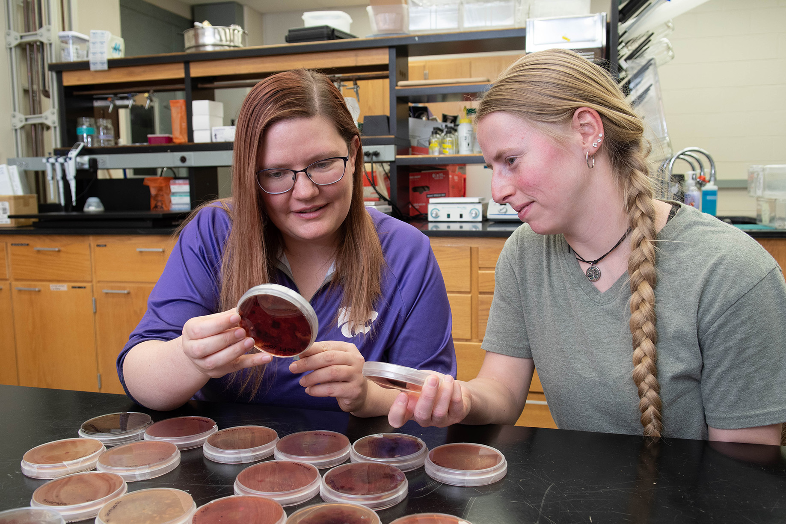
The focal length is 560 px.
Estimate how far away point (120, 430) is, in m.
0.887
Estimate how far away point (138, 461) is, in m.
0.775
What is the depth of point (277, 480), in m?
0.713
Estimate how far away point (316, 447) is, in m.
0.805
